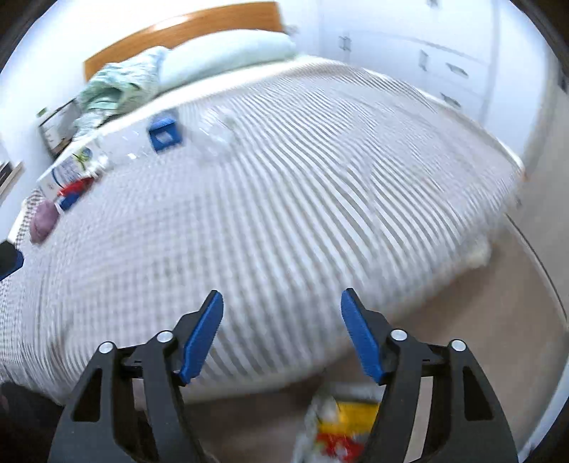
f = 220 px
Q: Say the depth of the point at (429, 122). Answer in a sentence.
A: Measured from the camera, the point at (429, 122) is 36.6 centimetres away.
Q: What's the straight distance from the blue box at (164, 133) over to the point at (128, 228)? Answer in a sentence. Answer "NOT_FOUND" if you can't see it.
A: The real-world distance between the blue box at (164, 133) and the point at (128, 228) is approximately 23.9 centimetres.
